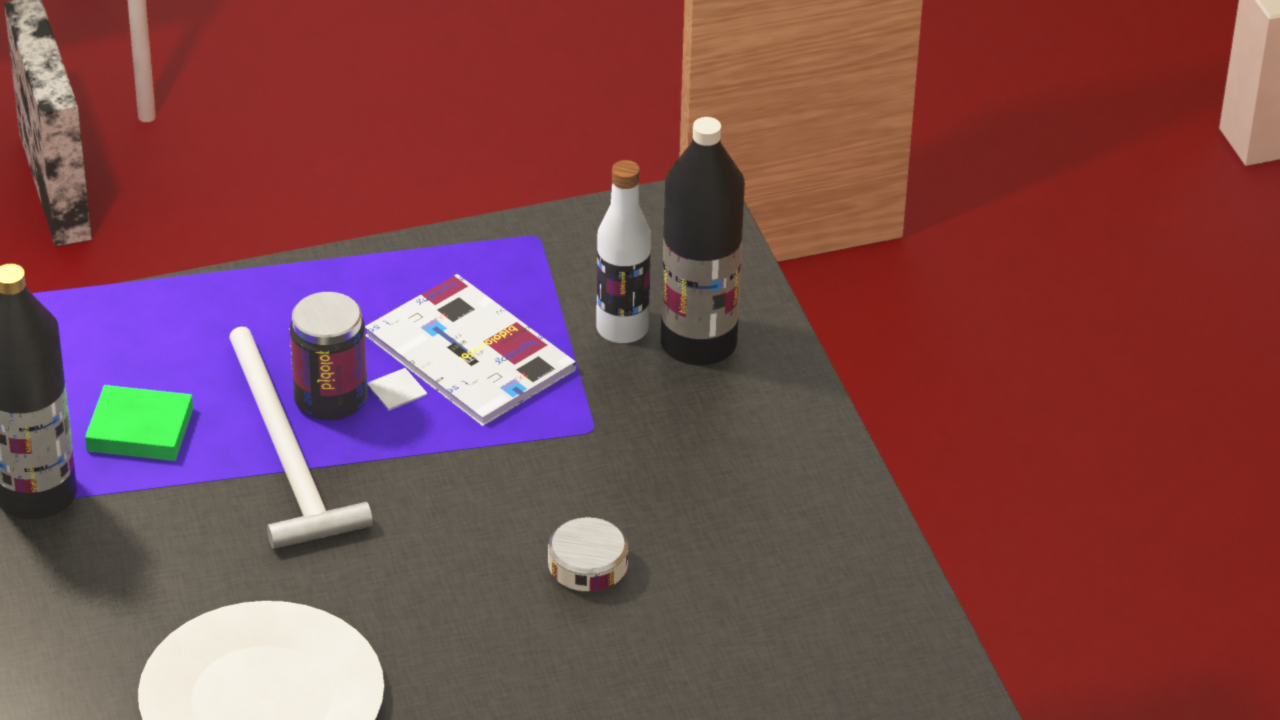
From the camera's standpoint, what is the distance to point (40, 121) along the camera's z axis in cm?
558.4

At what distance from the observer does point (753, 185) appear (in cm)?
562.4

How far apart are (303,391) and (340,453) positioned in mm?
82

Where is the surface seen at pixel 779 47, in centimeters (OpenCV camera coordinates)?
(20.4, -45.7, 546.3)

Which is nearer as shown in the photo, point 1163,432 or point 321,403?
point 321,403

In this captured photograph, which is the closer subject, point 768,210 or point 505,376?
point 505,376

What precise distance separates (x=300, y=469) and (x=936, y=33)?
7.861 feet

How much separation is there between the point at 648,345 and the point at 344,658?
599 millimetres

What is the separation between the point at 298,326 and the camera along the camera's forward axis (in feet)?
13.387

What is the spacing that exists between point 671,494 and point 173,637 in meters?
0.573

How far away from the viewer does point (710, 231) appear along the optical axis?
13.467 ft

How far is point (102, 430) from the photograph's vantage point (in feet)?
13.462

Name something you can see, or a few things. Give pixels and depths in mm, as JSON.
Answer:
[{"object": "tile", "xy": [396, 389], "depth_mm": 4190}, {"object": "bottle", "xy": [32, 406], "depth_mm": 3922}]

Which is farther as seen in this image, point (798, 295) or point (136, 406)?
point (798, 295)

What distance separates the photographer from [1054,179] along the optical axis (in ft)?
19.394

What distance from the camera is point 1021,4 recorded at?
625.9 centimetres

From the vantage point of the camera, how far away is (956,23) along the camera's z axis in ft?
20.392

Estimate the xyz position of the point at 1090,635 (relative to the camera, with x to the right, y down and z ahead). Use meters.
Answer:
(0.623, 0.381, 5.163)
